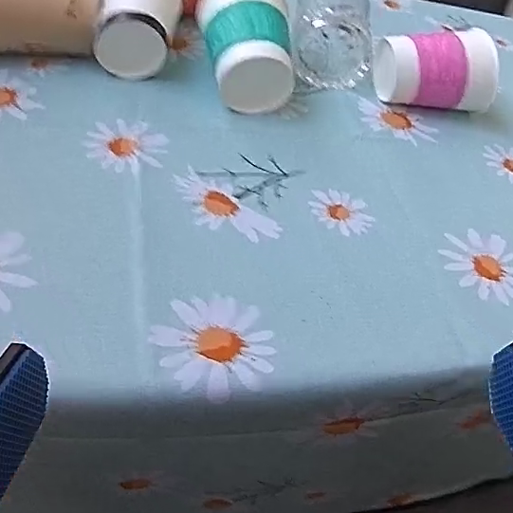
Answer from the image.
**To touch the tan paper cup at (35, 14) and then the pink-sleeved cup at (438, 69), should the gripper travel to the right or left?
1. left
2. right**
2.

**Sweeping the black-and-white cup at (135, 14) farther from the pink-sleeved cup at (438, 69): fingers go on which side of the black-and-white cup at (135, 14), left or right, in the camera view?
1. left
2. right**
2.

